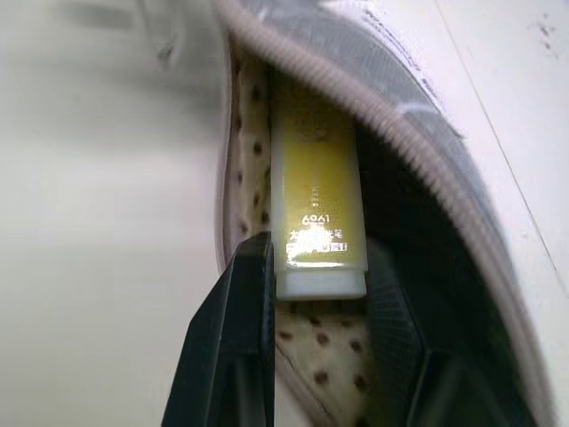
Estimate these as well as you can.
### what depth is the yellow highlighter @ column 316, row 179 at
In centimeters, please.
The depth is 9 centimetres.

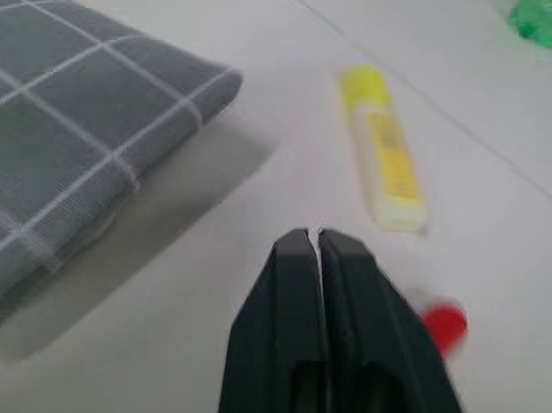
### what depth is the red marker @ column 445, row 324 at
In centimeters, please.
The depth is 14 centimetres.

